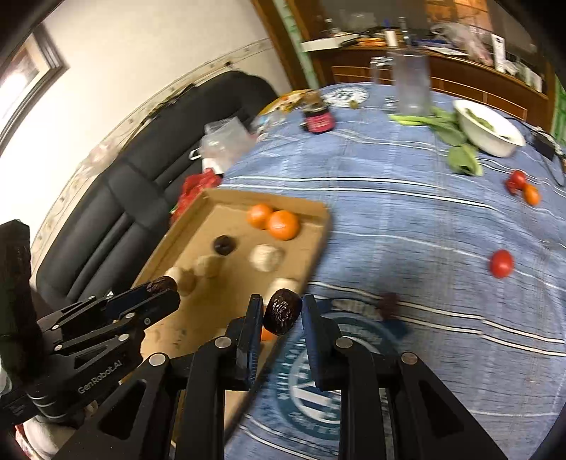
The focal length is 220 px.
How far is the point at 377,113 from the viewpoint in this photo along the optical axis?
36.7 centimetres

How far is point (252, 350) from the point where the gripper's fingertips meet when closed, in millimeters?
53

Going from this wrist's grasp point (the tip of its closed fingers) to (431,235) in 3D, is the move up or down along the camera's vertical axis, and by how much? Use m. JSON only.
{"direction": "up", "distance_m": 0.046}

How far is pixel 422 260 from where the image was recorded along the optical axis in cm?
19.0

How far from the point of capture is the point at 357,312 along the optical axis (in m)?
0.189

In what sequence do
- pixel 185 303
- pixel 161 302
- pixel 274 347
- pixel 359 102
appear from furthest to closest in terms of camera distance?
pixel 359 102 → pixel 185 303 → pixel 274 347 → pixel 161 302

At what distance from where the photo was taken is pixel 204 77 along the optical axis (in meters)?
0.955

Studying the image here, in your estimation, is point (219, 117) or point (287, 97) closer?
point (219, 117)

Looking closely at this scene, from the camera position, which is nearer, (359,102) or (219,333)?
(219,333)

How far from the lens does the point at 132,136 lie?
853 mm

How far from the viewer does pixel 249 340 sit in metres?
0.081

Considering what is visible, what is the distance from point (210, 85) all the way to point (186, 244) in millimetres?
1074

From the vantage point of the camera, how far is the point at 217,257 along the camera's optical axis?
26.3cm

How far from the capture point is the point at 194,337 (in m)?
0.220

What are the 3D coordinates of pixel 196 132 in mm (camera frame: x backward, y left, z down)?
(-923, 412, -555)

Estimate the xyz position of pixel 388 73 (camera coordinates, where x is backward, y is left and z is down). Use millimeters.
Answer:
(-641, -474, -745)

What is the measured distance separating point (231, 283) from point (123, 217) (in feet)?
3.008

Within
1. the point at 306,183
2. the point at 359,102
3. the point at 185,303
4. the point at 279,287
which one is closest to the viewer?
the point at 279,287

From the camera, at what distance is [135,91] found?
769 millimetres

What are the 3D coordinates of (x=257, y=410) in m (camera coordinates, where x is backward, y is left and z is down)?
(-0.160, 0.021, 0.155)

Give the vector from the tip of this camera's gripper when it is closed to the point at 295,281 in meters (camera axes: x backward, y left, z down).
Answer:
(-0.078, -0.014, 0.000)

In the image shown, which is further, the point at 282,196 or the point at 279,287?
the point at 282,196

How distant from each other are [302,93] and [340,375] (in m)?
1.337

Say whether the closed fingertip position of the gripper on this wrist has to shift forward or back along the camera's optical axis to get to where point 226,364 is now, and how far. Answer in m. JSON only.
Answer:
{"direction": "back", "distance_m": 0.059}

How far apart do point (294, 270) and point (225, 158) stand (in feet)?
1.976

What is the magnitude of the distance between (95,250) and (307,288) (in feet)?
3.568

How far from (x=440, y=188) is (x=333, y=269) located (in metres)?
0.178
